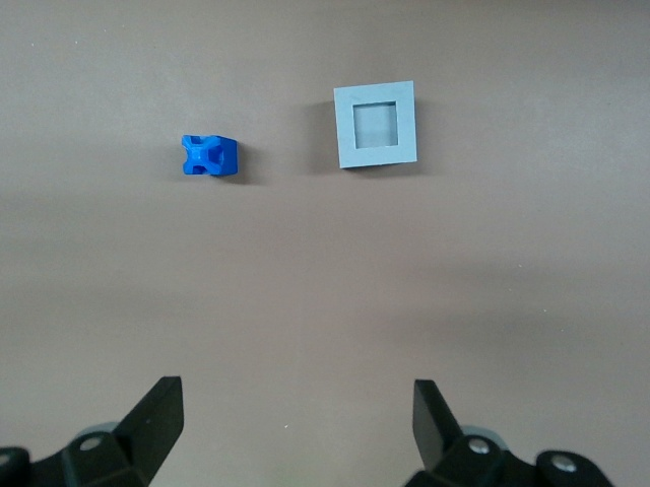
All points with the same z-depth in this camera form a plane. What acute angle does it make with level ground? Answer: 10°.
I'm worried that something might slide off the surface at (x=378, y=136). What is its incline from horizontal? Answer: 2°.
